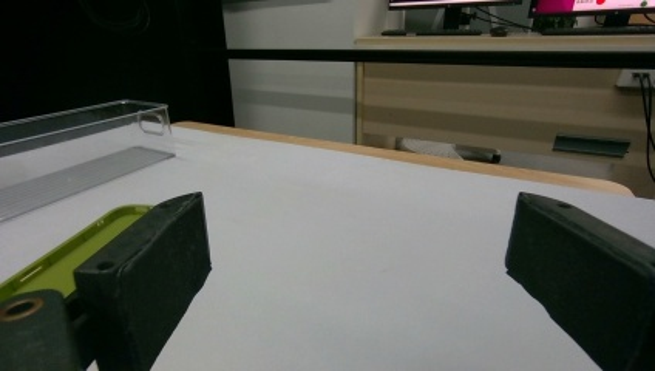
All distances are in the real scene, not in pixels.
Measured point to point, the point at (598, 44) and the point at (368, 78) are 0.808m apart.
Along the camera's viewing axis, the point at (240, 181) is 0.402m out.
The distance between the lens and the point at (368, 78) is 1.490m.
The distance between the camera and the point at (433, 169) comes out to 0.422m.
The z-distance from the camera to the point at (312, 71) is 1.565m.
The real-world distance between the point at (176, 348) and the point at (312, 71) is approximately 1.508m.
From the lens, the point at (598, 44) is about 1.081m away.
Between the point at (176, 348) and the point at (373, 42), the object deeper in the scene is the point at (373, 42).
